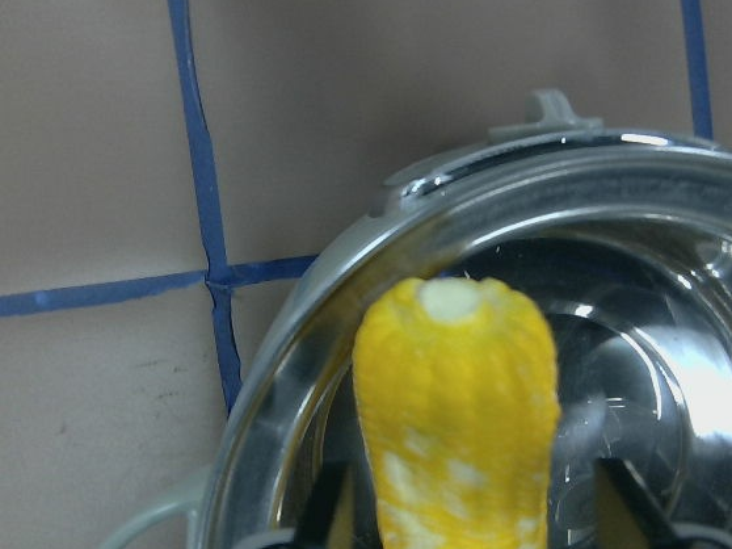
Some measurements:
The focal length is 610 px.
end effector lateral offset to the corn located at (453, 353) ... 5 mm left
